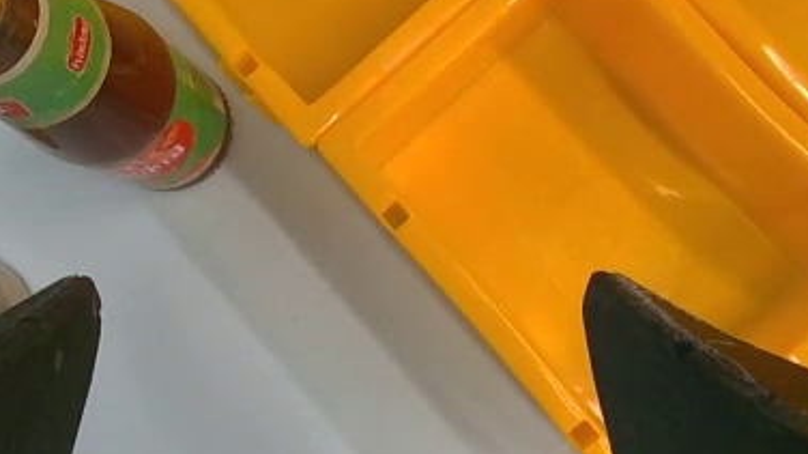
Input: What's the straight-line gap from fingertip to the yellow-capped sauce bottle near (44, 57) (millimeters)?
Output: 106
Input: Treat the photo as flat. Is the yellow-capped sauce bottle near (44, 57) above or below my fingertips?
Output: above
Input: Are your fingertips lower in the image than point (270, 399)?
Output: no
